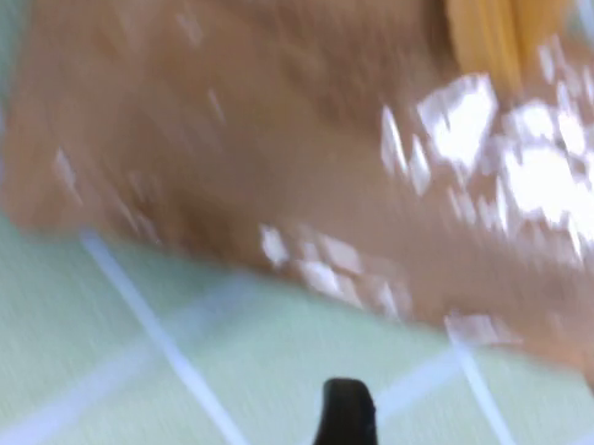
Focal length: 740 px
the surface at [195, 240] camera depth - 130 millimeters
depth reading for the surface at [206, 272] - 136 millimeters
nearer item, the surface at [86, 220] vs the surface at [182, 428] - the surface at [86, 220]
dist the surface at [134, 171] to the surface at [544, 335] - 93 millimeters
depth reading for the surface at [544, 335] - 159 millimeters
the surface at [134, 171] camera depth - 124 millimeters
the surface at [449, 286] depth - 148 millimeters
